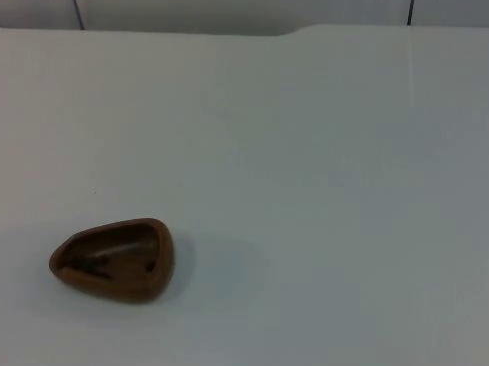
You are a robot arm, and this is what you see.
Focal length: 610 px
How wide should I open the fingers to get around the cup?
=> 9.0 centimetres
depth of the cup
=> 49.1 centimetres
